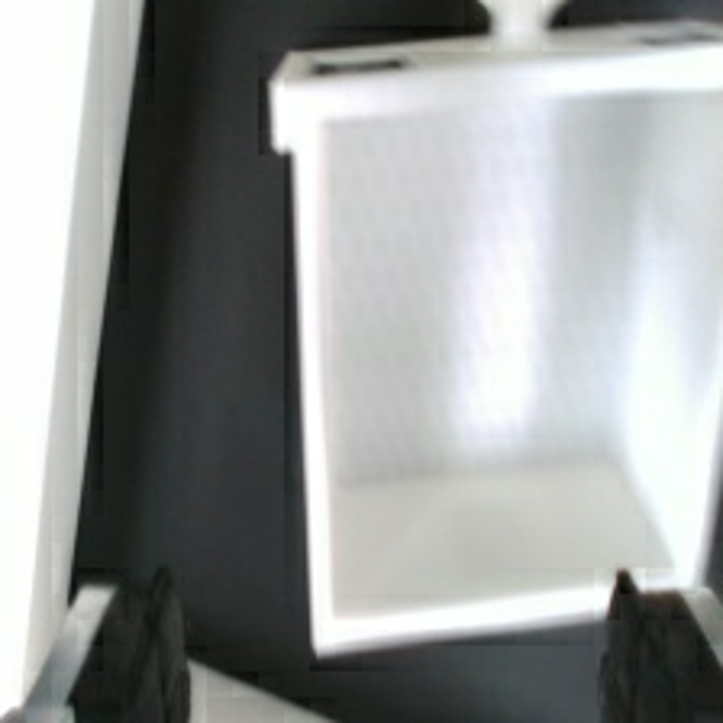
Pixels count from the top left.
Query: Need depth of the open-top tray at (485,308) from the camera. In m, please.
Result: That's 0.150 m.
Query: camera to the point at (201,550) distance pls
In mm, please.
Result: I'd say 165 mm.
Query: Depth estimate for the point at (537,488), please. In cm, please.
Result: 16.5 cm, roughly.
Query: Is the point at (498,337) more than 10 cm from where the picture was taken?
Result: Yep.
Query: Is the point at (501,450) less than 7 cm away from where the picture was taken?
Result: Nope.
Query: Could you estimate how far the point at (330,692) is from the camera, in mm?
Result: Around 180 mm.
